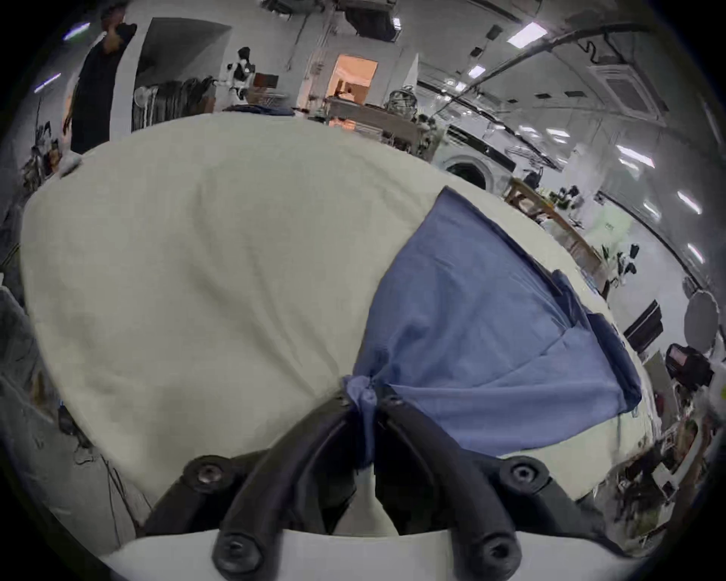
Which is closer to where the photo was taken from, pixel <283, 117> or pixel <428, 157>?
Pixel <283, 117>
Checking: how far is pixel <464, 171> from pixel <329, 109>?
1.12 meters
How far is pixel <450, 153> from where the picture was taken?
1.22 meters
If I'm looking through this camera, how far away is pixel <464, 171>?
1.30 meters
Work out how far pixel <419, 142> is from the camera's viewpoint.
1.37 meters
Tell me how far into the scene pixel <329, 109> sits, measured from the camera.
1.26 meters
